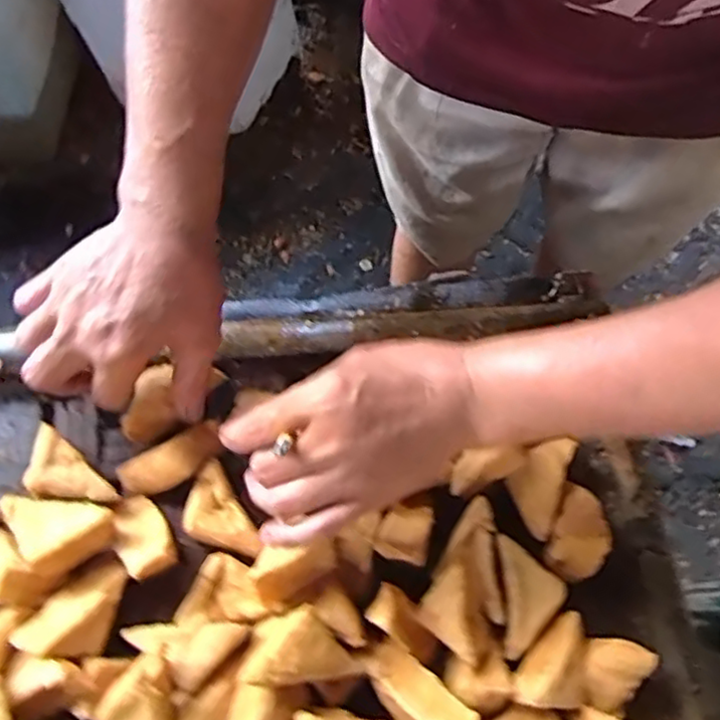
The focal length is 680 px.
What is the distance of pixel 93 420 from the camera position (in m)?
0.473

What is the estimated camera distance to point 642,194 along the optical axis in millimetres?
608

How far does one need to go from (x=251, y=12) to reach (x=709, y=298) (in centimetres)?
27.8

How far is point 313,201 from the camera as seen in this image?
1218 millimetres

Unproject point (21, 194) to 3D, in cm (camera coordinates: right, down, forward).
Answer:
(-52.8, -25.8, 105.3)

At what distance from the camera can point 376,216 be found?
121.3 cm

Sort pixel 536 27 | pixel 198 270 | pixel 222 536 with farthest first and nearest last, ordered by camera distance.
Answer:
pixel 536 27
pixel 222 536
pixel 198 270

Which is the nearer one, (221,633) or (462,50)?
(221,633)

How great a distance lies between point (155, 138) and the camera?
1.212ft

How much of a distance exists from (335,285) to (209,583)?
0.795 m

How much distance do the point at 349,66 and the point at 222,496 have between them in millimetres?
1159

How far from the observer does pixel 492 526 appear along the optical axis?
44.7 centimetres

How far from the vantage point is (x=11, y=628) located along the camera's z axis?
0.397 metres

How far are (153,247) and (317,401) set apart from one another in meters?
0.131

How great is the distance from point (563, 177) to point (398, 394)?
1.357 ft

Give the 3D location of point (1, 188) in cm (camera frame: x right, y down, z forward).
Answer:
(-55.0, -26.3, 103.6)

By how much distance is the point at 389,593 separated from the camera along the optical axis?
423 mm

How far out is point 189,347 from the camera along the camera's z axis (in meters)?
0.406

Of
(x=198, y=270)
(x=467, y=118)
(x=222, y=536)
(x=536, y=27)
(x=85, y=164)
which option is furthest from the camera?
(x=85, y=164)

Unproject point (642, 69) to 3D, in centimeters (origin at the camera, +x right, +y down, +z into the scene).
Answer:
(20.1, -20.7, 48.2)

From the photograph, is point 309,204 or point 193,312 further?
point 309,204

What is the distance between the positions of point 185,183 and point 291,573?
239 millimetres

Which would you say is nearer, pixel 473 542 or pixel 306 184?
pixel 473 542
